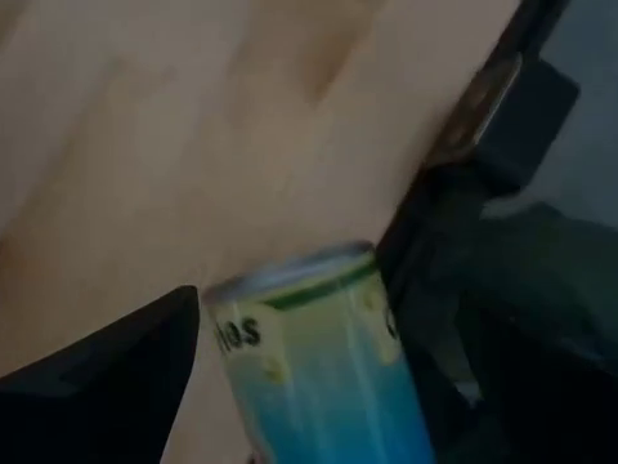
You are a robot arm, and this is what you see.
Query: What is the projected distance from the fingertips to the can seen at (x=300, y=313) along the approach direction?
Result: 29 mm
